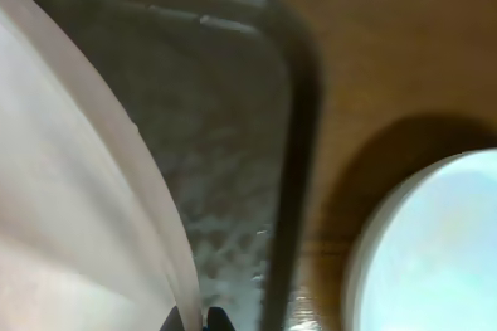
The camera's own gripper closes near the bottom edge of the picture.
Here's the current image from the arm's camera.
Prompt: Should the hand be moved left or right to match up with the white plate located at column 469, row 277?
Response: right

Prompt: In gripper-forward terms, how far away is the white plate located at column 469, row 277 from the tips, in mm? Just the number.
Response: 154

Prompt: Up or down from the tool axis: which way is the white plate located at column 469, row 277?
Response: down

